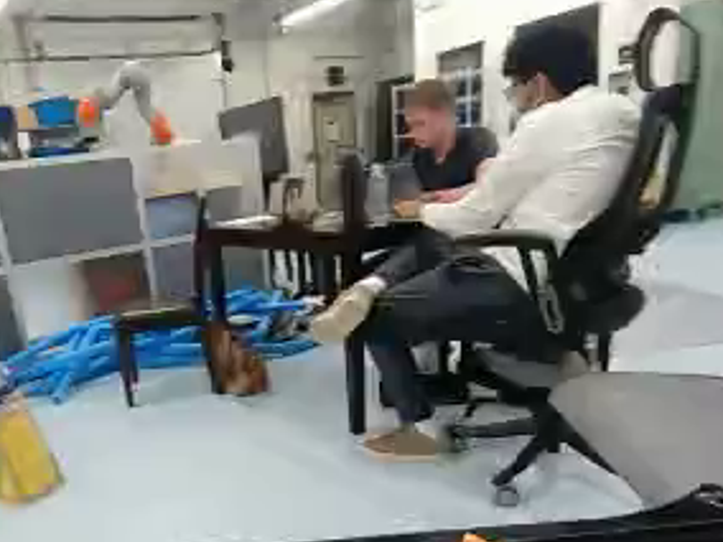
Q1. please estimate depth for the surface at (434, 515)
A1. Around 1.766 m.

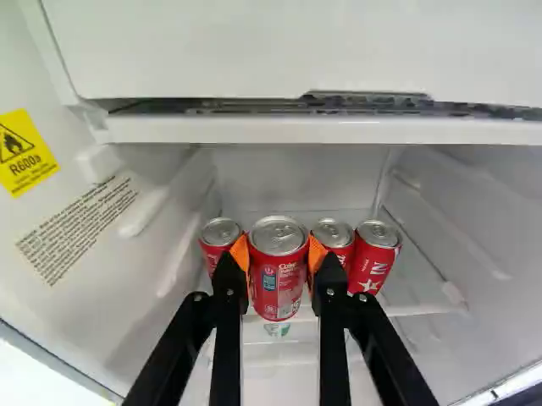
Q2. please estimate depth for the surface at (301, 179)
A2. Around 0.449 m.

